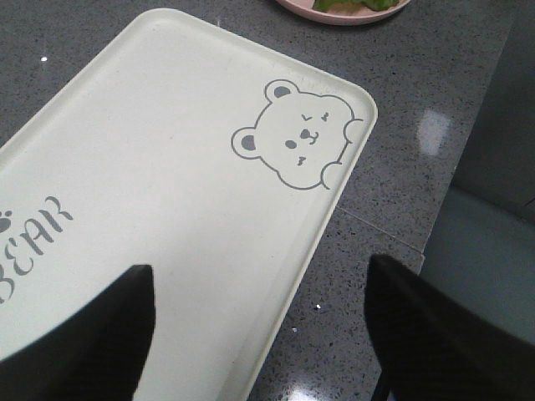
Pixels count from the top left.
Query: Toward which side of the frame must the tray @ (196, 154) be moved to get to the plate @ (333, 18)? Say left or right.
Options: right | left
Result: right
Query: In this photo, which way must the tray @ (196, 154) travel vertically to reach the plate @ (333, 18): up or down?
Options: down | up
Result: up
